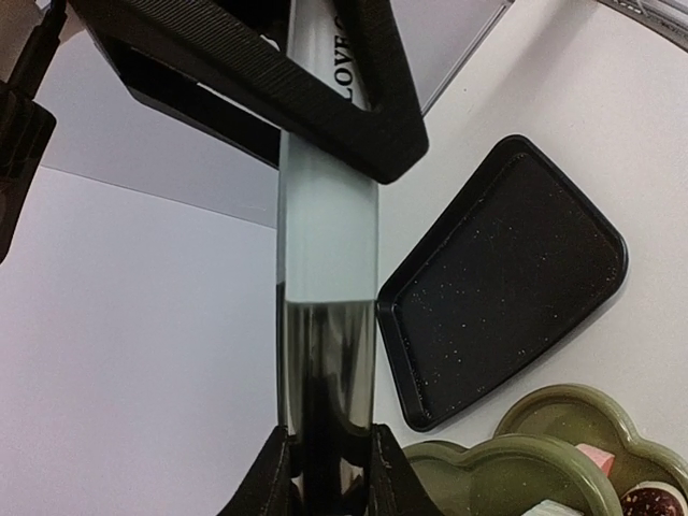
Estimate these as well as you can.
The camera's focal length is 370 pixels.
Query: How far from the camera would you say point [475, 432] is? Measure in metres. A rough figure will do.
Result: Around 0.37 m
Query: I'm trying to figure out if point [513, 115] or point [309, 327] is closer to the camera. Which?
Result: Point [309, 327]
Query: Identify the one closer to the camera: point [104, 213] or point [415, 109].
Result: Point [415, 109]
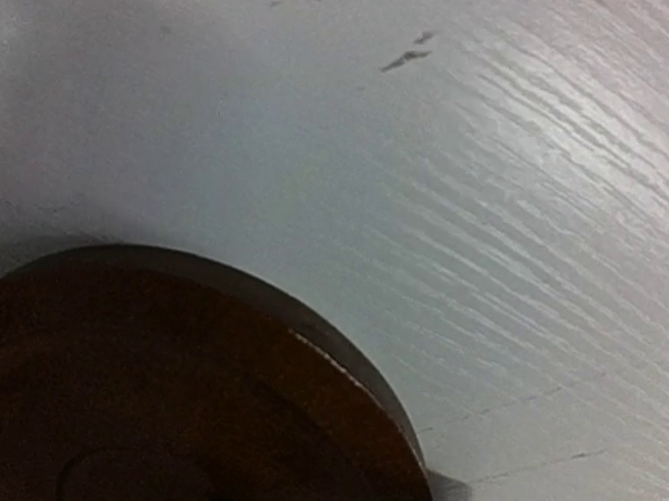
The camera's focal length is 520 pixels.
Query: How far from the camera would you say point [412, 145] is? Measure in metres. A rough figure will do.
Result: Around 0.08 m
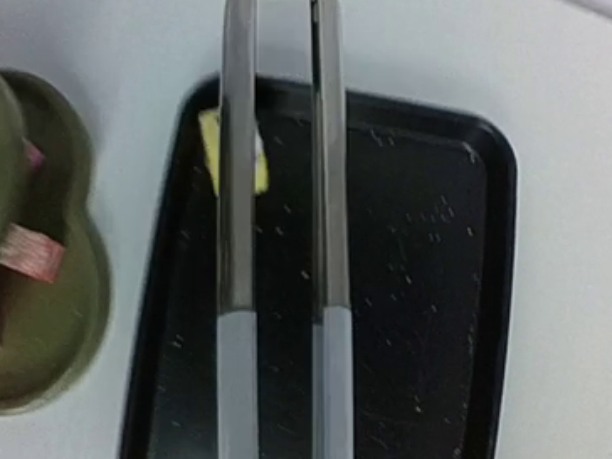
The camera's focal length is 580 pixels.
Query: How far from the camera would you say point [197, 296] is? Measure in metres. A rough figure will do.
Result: Around 0.38 m
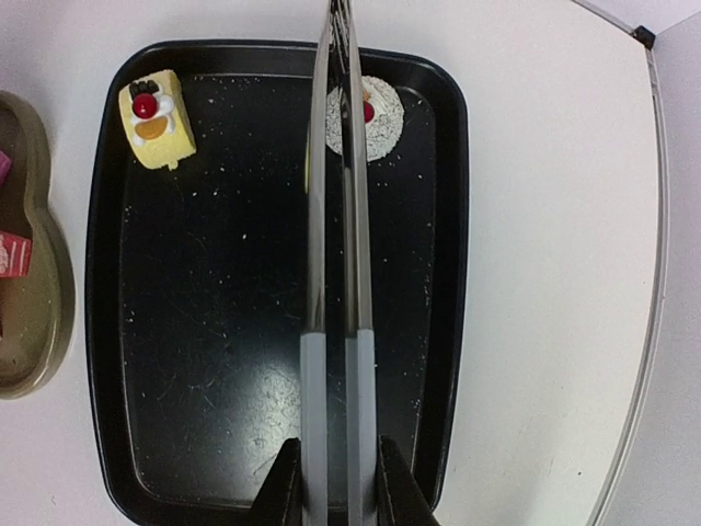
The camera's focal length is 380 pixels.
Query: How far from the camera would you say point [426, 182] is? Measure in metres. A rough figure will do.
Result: Around 0.25 m
